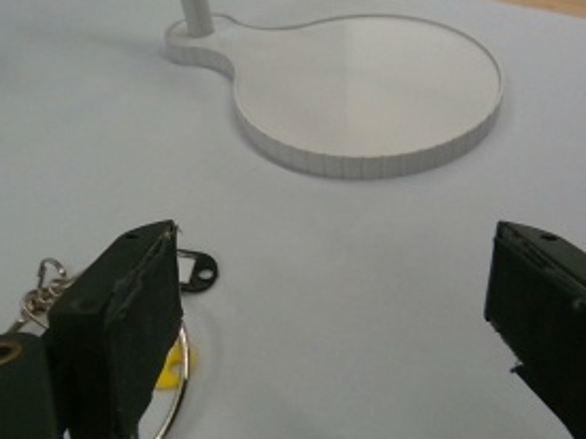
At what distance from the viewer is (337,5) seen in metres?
0.397

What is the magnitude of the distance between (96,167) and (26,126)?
0.264 feet

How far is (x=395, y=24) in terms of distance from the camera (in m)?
0.342

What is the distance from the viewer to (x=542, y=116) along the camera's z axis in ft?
0.896

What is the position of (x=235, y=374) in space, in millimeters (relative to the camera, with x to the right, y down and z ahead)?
(-23, 62, 185)

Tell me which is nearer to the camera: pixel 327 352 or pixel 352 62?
pixel 327 352

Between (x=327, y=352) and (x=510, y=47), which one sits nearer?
(x=327, y=352)

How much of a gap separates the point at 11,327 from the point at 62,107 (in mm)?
187

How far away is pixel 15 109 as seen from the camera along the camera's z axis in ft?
1.095

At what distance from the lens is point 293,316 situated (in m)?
0.200

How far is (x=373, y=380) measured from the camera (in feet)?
0.585

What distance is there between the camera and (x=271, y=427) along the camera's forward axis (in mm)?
170

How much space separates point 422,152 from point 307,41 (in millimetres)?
142

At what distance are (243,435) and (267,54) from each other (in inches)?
9.94

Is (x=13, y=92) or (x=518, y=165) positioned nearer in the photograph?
(x=518, y=165)

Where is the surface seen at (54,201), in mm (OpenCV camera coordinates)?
(-136, -10, 264)

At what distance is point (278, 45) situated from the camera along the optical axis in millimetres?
335

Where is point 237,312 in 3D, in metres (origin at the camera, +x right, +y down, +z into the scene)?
(-0.024, 0.041, 0.205)

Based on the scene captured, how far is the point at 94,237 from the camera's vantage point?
243 millimetres

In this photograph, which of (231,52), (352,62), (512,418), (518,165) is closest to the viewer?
(512,418)

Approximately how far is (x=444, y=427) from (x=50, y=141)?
0.932ft

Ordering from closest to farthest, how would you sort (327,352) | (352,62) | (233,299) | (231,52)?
1. (327,352)
2. (233,299)
3. (352,62)
4. (231,52)

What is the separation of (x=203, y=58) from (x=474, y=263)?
0.805 feet
